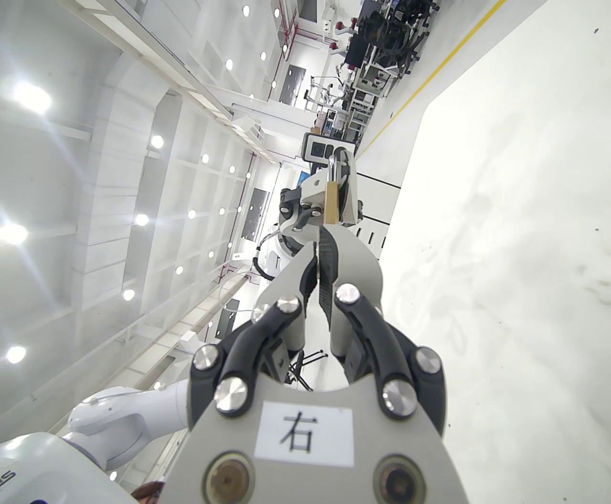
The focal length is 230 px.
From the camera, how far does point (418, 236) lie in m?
0.417

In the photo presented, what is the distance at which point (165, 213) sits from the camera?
4.014 meters

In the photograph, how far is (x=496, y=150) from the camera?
0.274 metres

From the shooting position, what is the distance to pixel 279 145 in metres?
5.837

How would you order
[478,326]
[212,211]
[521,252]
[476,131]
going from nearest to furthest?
[521,252] → [478,326] → [476,131] → [212,211]

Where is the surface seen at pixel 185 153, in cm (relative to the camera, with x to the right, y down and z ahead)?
(-227.4, -152.0, 407.9)

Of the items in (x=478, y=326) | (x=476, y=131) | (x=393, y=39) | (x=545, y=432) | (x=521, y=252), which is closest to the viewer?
(x=545, y=432)

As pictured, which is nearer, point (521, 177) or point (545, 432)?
point (545, 432)

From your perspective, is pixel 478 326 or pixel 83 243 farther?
pixel 83 243

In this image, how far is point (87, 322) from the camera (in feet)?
10.099

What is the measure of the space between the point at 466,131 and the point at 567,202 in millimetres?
223

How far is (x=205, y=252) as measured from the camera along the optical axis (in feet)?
18.164

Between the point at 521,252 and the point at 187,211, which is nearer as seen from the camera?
the point at 521,252

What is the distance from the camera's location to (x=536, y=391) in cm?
15.9

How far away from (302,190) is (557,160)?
22.5cm

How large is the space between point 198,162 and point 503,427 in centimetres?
514.3

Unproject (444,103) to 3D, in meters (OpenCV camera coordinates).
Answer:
(0.265, -0.266, 0.451)

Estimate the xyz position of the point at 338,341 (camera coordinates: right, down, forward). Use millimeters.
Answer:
(11, 41, 91)

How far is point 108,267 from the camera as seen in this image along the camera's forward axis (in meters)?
3.191

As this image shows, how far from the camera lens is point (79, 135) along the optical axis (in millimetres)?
2409

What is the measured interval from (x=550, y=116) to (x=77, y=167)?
12.560 ft

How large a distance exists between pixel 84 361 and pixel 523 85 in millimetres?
5024

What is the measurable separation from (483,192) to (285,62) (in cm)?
695.2
